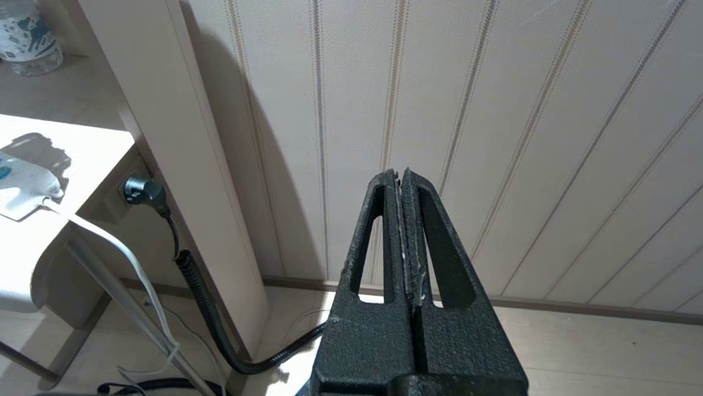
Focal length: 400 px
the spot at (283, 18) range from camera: 0.670 m.
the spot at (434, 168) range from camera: 0.903 m.
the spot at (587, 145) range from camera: 0.822 m.
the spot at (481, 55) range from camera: 0.693 m.
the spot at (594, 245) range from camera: 1.074 m.
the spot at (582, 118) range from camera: 0.774 m.
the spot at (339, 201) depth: 1.012 m.
